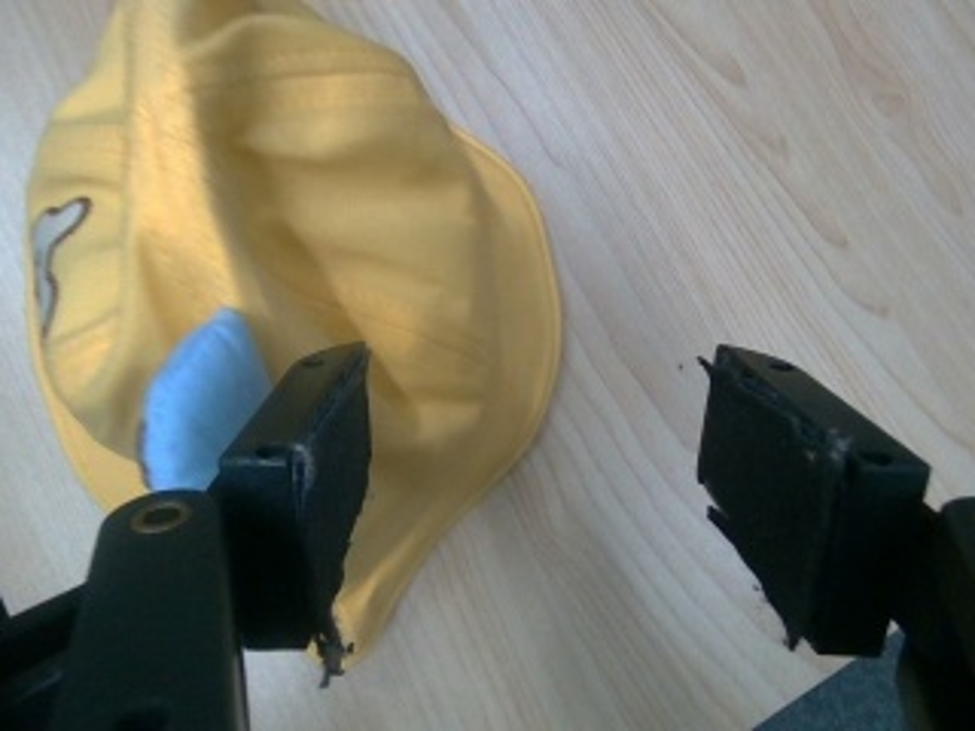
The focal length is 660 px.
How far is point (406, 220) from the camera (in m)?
0.179
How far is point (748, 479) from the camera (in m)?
0.087
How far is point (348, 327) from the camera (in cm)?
17.3
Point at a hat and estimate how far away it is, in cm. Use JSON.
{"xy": [263, 190], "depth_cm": 15.7}
